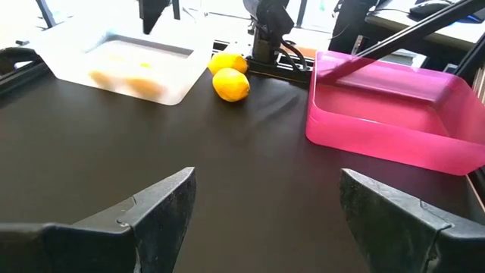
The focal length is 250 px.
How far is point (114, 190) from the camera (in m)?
0.282
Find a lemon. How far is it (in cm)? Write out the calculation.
Position in the image: (229, 80)
Edge pixels: (218, 72), (244, 98)
Size in the image = √((244 - 218)² + (98 - 72)²) = 37 px
True size ≈ 6.0 cm
Distance from the camera = focal length · true size / size in the image = 250 · 6.0 / 37 = 40.5 cm
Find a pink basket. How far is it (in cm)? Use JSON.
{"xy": [398, 113], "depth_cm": 44.2}
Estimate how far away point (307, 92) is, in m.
0.468
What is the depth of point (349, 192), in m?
0.097
